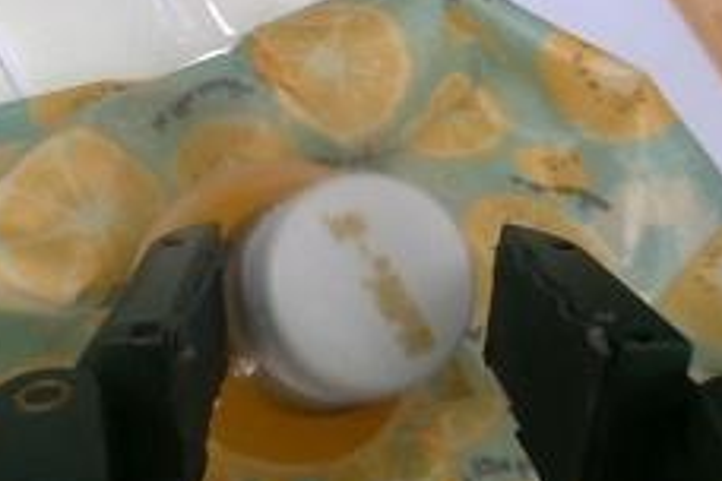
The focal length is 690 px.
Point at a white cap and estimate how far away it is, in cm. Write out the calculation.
Location: (353, 257)
Edge pixels: (320, 186), (389, 393)
Span in the image = sqrt((389 - 320)**2 + (393 - 186)**2) = 218 px
Actual span ~ 3.2 cm
Depth = focal length * actual span / span in the image = 690 * 3.2 / 218 = 10.1 cm
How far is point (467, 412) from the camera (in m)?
0.193
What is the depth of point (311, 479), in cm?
18.1
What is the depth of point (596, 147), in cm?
21.6
